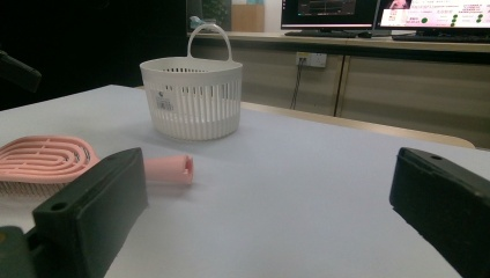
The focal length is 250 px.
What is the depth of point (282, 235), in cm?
20.8
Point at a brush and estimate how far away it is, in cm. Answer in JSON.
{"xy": [46, 158], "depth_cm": 25.6}
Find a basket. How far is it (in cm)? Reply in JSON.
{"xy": [192, 97], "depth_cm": 33.2}
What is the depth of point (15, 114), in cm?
47.5
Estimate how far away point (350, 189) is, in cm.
26.5
